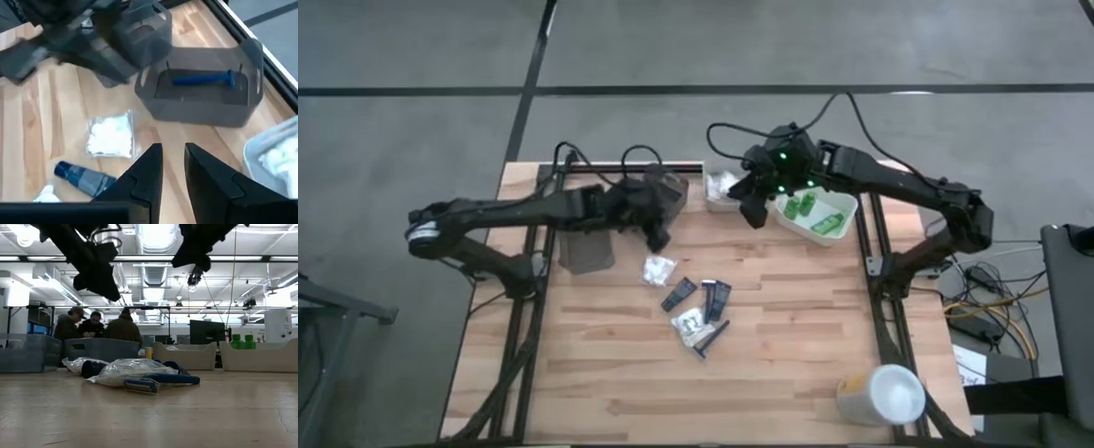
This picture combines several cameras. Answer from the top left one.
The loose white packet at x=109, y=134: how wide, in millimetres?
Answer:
82
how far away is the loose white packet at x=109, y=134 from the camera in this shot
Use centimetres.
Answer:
40.8
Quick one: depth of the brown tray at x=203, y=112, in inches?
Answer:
14.3
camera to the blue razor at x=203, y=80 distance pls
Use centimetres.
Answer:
44.1
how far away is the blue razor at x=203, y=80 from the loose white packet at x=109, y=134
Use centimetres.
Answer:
20.2
